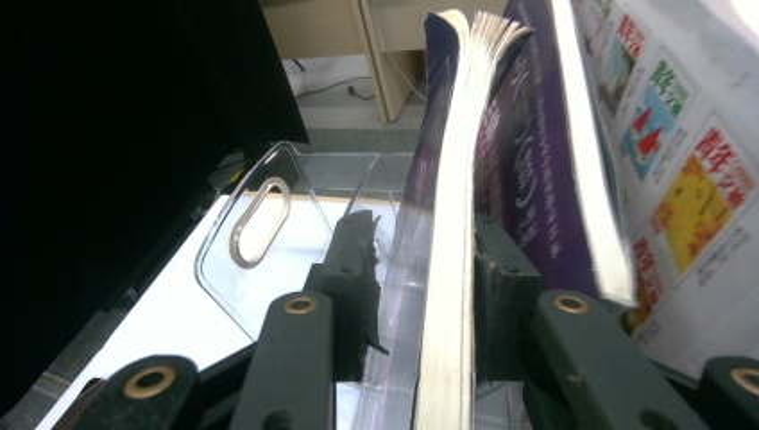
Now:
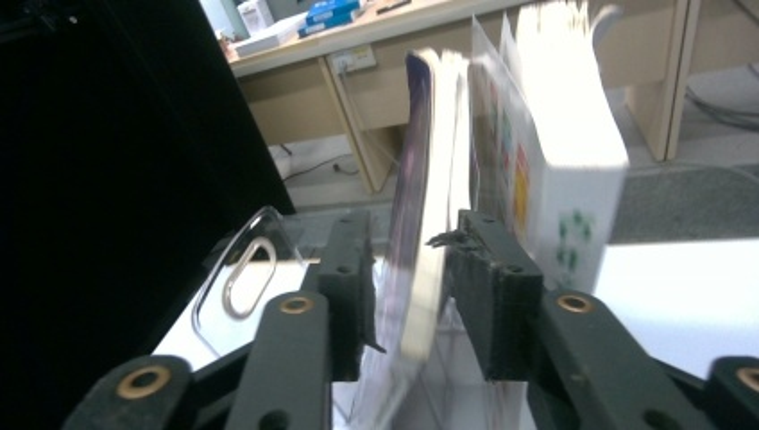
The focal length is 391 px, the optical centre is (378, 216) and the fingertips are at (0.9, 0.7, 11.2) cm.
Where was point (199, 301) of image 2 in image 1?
[205, 250]
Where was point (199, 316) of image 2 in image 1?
[203, 265]
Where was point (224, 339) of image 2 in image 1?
[230, 287]
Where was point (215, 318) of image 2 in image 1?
[221, 266]
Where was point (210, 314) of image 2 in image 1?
[215, 262]
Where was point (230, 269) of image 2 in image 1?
[239, 208]
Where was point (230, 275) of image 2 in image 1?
[239, 218]
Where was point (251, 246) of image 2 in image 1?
[264, 186]
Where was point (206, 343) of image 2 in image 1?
[210, 293]
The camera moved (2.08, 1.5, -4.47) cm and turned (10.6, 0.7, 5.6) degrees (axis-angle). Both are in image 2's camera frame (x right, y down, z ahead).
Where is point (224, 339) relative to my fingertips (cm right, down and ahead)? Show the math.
Same point in image 1: (230, 287)
Lens distortion: small
With the camera's turn undone = (230, 287) rotated by (-10.6, -0.7, -5.6) degrees = (228, 381)
Parallax in y = 381 − 339 = 42 px
Pixels from centre = 381 − 216 = 165 px
Depth = (focal length × move down − pixels from centre × move ahead) ÷ parallax = (391 × 1.5 − 165 × (-4.47)) ÷ 42 = (586.5 − (-737.55)) ÷ 42 = 1324.05 ÷ 42 = 31.5 cm
Right of the camera ≈ -12.5 cm
Down from the camera ≈ 10.0 cm
From the fingertips = (right, down, depth) − fingertips = (-12.5, 10.0, 31.5) − (0.9, 0.7, 11.2) = (-13.4, 9.3, 20.3) cm
If I closed now, would that point be between the fingertips? no
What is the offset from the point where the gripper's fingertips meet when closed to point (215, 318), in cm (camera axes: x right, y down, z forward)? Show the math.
Same point in image 1: (221, 266)
Lens distortion: small
With the camera's turn undone = (221, 266) rotated by (-10.6, -0.7, -5.6) degrees = (218, 359)
Parallax in y = 359 − 318 = 41 px
Pixels from centre = 359 − 216 = 143 px
Depth = (focal length × move down − pixels from centre × move ahead) ÷ parallax = (391 × 1.5 − 143 × (-4.47)) ÷ 41 = (586.5 − (-639.21)) ÷ 41 = 1225.71 ÷ 41 = 29.9 cm
Right of the camera = (x − centre x) × depth ÷ focal length = (215 − 378) × 29.9 ÷ 391 = -12.5 cm
Down from the camera = (y − centre y) × depth ÷ focal length = (318 − 216) × 29.9 ÷ 391 = 7.8 cm
From the fingertips = (right, down, depth) − fingertips = (-12.5, 7.8, 29.9) − (0.9, 0.7, 11.2) = (-13.4, 7.1, 18.7) cm
If I closed now, would that point be between the fingertips? no
